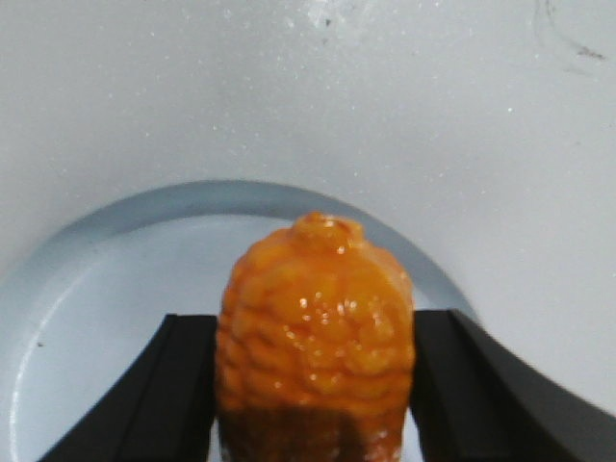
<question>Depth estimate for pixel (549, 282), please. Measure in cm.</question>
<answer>16.2cm.</answer>
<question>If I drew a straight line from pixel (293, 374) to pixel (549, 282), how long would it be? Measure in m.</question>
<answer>0.113m.</answer>
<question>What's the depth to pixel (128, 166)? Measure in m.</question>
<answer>0.154m.</answer>
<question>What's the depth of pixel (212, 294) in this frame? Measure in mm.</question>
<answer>158mm.</answer>
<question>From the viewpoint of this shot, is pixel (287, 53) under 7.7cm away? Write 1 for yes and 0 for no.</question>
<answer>0</answer>
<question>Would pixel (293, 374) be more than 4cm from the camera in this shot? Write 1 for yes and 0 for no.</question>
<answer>1</answer>
